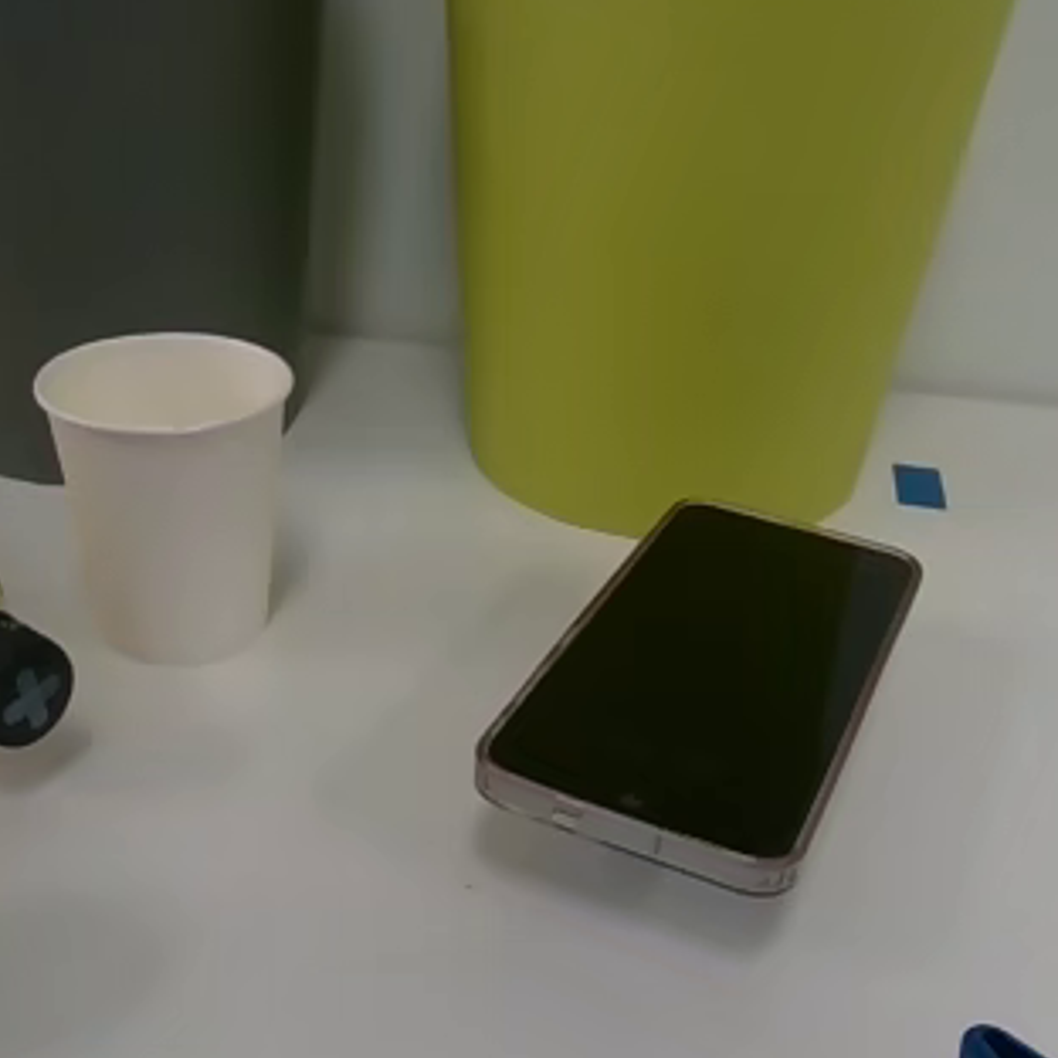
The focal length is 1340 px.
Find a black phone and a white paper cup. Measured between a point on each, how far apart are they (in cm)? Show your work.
Black phone: at (700, 690), depth ≈ 34.1 cm
White paper cup: at (171, 490), depth ≈ 36.3 cm
Offset across the image ≈ 15.1 cm
Depth offset = 36.3 − 34.1 = 2.2 cm
Straight-line distance = √(offset across the image² + depth offset²) = √(15.1² + 2.2²) = 15.3 cm
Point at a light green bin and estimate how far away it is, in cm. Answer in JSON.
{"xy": [730, 133], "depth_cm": 39.5}
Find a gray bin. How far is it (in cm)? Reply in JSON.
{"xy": [62, 83], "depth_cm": 41.4}
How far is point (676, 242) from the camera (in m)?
0.420
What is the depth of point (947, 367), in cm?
61.7
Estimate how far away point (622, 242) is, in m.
0.424
